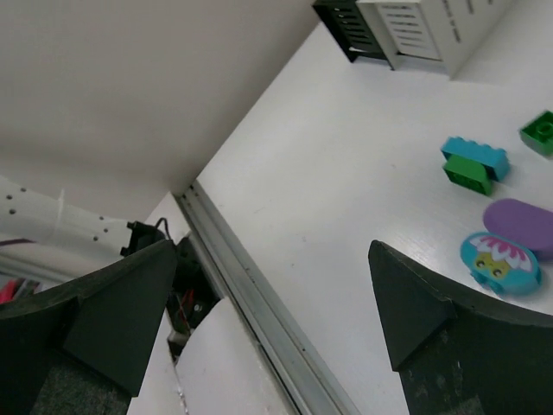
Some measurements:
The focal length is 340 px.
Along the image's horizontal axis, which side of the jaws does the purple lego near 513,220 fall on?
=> Right
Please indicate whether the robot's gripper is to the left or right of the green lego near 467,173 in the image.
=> Left
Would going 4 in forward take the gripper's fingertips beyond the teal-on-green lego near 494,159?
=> No
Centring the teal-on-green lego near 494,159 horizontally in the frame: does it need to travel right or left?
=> Left
